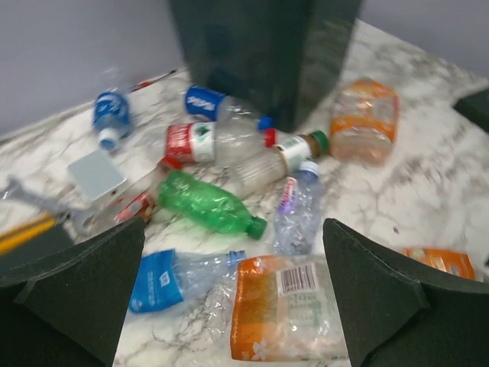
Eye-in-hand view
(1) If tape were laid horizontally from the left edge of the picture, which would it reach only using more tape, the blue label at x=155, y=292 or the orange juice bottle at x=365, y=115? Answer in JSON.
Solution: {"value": "the orange juice bottle"}
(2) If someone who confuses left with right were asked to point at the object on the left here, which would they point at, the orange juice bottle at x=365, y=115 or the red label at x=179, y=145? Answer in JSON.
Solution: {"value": "the orange juice bottle"}
